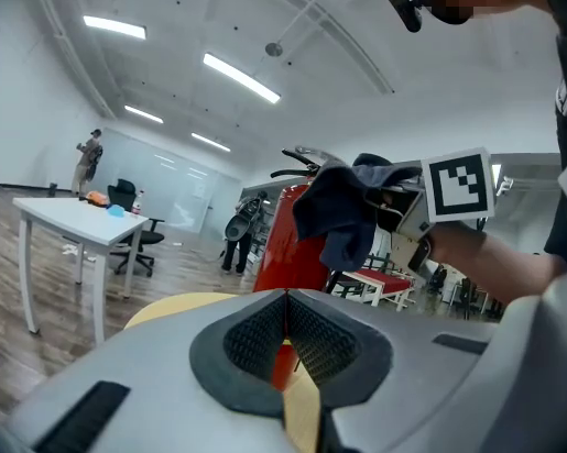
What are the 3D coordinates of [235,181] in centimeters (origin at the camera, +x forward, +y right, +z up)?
(597.3, -183.6, 166.3)

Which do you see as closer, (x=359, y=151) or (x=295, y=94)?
(x=359, y=151)

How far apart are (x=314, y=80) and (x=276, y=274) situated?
3441 mm

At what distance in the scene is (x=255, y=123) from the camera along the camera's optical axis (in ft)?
13.947

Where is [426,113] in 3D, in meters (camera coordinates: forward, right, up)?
(1.405, 1.820, 1.378)

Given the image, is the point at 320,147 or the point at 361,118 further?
the point at 320,147

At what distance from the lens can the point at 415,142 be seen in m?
1.540

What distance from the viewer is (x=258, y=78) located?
2.561m

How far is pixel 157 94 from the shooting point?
3.349 metres

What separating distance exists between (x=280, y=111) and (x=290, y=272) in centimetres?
430.7

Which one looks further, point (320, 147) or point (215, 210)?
point (215, 210)

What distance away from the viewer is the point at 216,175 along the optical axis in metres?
5.612

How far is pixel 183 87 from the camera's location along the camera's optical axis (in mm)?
3101

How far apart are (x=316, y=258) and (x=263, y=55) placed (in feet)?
11.322

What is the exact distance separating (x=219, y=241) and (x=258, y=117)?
13.499ft

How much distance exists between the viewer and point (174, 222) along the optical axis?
4964 mm

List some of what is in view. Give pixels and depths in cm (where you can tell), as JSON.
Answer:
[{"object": "extinguisher", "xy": [282, 240], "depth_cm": 27.7}, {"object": "hanging cloth", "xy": [346, 208]}]

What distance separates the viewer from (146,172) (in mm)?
4352
